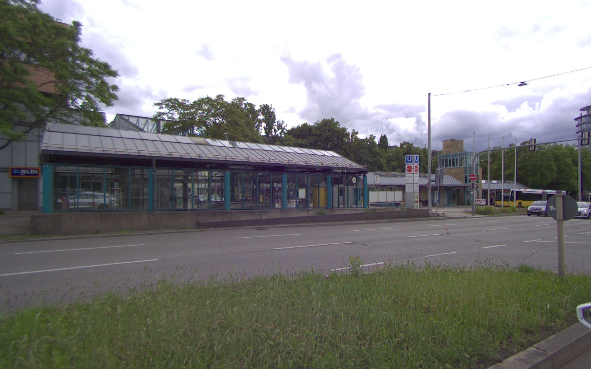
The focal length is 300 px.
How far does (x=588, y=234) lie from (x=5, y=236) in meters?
21.9

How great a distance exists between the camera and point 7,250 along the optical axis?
776 centimetres

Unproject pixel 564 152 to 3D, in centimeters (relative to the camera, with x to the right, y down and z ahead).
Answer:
(6793, -846, 7735)

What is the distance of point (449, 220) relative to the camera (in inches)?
792

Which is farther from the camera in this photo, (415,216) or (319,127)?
(319,127)

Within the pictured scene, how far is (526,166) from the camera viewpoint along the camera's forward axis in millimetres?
62815

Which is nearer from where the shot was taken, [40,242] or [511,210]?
[40,242]

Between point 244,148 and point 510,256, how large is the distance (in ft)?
46.5

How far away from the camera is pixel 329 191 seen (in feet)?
65.5

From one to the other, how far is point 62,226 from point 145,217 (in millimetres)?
2810

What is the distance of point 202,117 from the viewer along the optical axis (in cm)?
2313

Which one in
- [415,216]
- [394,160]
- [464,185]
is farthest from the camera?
[394,160]

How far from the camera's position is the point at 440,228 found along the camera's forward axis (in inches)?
574

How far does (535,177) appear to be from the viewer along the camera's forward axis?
67.8m

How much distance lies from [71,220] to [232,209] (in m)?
6.50

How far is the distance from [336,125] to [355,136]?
14554 mm

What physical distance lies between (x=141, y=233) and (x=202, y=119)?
56.4 feet

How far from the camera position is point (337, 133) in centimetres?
5781

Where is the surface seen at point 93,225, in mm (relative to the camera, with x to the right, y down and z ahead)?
(-8012, 1454, 11901)

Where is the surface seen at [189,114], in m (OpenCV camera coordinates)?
(-9.38, -6.00, 26.32)

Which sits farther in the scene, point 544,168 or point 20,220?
point 544,168

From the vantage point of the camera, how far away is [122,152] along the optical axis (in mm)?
12497

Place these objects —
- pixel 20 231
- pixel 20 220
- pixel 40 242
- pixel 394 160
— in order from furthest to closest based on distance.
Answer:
pixel 394 160 → pixel 20 220 → pixel 20 231 → pixel 40 242
